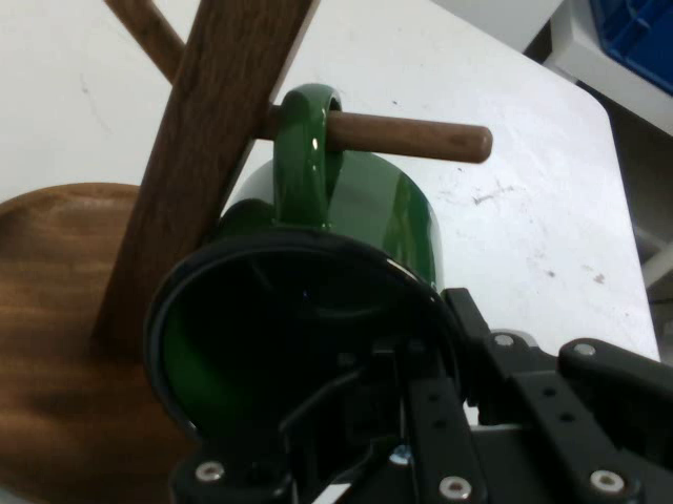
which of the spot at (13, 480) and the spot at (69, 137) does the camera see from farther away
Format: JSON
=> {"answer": "spot at (69, 137)"}
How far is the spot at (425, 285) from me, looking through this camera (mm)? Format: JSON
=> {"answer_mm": 157}
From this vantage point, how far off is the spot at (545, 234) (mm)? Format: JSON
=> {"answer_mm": 465}
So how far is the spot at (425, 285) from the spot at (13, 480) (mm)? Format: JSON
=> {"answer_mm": 154}
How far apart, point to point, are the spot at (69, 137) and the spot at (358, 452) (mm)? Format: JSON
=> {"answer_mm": 233}
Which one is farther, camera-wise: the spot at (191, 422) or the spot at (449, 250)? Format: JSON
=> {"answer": "spot at (449, 250)"}
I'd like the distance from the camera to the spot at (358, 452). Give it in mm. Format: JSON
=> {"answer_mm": 148}
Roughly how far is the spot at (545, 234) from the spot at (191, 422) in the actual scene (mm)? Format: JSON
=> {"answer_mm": 344}
